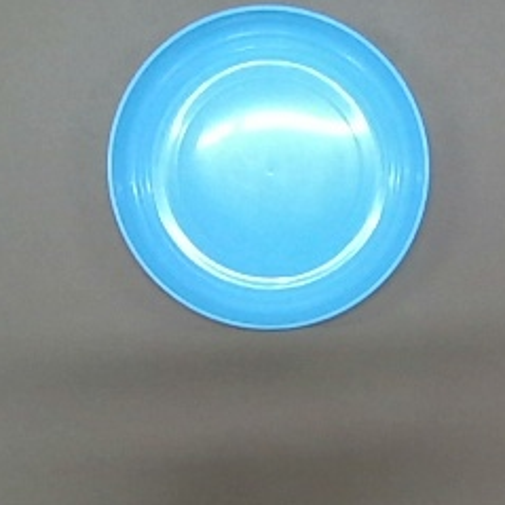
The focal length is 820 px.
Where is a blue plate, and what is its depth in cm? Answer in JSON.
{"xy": [267, 159], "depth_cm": 52.1}
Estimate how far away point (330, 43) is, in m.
0.507
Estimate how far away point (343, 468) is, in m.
0.551
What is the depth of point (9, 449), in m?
0.541
